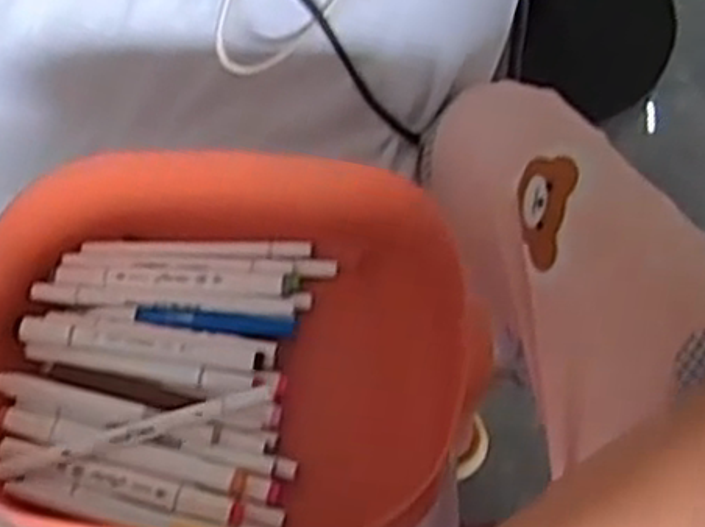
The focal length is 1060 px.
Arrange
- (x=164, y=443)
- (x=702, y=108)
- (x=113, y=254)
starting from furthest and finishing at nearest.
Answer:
(x=702, y=108), (x=113, y=254), (x=164, y=443)

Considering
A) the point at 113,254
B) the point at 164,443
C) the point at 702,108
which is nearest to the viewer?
the point at 164,443

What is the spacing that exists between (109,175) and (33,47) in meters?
0.142

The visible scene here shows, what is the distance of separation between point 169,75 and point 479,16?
20.7 centimetres

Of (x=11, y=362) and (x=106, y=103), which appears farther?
(x=106, y=103)

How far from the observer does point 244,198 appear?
2.068ft

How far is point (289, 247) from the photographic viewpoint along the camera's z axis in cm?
67.0

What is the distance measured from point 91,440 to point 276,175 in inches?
7.29

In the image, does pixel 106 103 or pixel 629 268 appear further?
pixel 106 103

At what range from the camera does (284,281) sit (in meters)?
0.658

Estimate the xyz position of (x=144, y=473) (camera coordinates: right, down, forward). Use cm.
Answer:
(-11.7, 11.8, 59.3)

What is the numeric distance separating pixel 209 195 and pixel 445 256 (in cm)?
14.4

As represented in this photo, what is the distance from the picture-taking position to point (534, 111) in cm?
63.8

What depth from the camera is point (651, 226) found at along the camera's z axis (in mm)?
606

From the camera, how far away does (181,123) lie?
28.35 inches

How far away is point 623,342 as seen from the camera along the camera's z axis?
61.0 centimetres

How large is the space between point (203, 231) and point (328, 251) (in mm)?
80

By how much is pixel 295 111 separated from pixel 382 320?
0.568 feet

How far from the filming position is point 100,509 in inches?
23.10

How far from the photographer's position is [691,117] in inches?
46.72

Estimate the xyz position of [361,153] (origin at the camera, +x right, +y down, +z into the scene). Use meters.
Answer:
(0.006, -0.076, 0.732)

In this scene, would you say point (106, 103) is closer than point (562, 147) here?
No

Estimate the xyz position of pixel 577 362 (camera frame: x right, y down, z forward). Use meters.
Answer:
(0.131, 0.057, 0.615)
